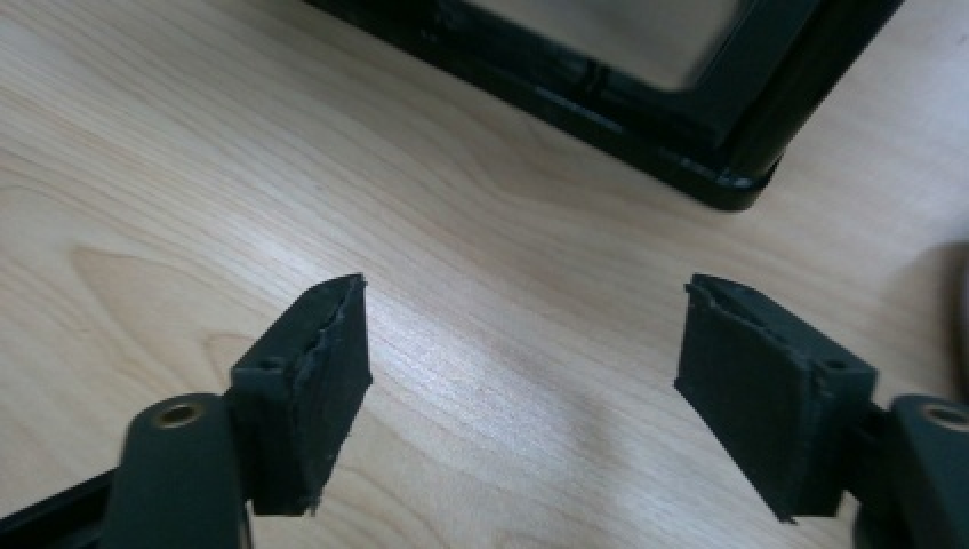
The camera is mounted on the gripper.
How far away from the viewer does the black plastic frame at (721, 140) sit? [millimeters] Approximately 163 mm.
